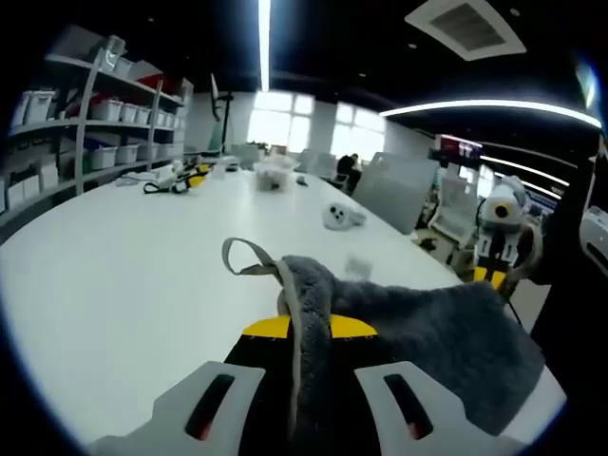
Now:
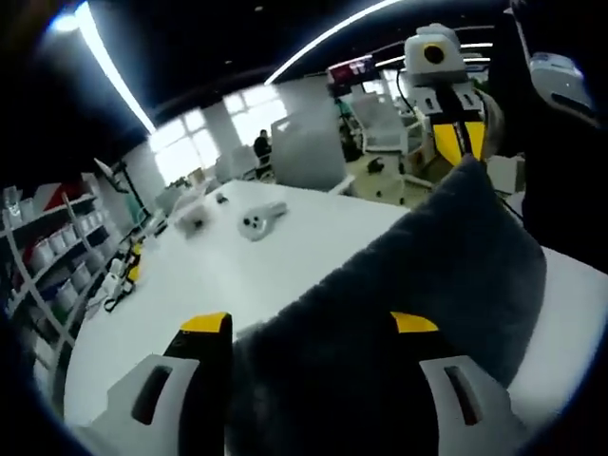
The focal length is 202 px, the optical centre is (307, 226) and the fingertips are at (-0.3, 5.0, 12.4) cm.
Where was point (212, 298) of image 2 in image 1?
[260, 244]
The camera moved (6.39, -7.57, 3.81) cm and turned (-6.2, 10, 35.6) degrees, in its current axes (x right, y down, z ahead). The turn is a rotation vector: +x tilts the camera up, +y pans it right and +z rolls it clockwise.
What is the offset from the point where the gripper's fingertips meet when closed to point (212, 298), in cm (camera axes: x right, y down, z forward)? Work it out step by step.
Same point in image 1: (260, 244)
Lens distortion: too large to triangulate
Estimated depth ≈ 29.4 cm
Right of the camera ≈ -15.9 cm
Down from the camera ≈ 11.9 cm
Offset = (right, down, depth) - fingertips = (-15.9, 11.9, 29.4) - (-0.3, 5.0, 12.4) = (-15.6, 6.9, 17.0) cm
Between the fingers? no
